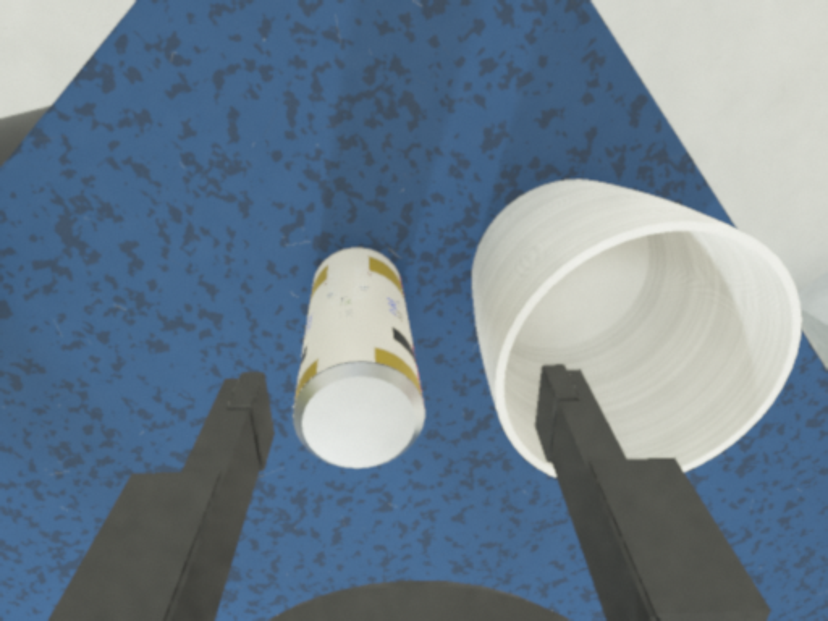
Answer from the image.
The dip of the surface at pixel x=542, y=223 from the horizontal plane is 85°.
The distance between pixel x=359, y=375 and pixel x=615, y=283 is 210 mm.
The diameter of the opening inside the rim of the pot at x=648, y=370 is 131 mm.
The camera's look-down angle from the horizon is 63°.
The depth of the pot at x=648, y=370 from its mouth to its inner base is 112 mm.
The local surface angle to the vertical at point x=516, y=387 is 6°.
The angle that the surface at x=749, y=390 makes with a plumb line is 1°.
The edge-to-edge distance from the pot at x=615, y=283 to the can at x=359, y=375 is 33 mm.
